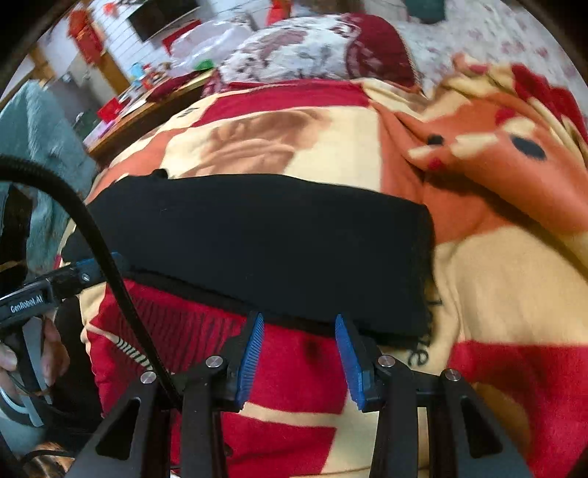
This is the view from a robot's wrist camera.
At what distance from the camera does pixel (182, 243) appear? Measure in inches. Leave out the unit.
=> 7.2
Please report the distance between the lens and pixel (343, 91). Measure in inches. Leave out the unit.
=> 11.9
Could you estimate how far pixel (341, 89) is from the camera? Measure in inches. Leave out the unit.
=> 12.1
Let me know the depth of pixel (472, 161). Measure in inches. Leave out the unit.
=> 4.1
How far into the scene is pixel (167, 316), counting from the camera? Measure in inches. Leave out the unit.
=> 6.9
How far away does pixel (347, 88) sit from the point where this was shot? Measure in inches. Leave out the unit.
=> 12.0
Tell me the distance from the camera to pixel (333, 99). Measure in inches. Leave out the unit.
=> 11.4
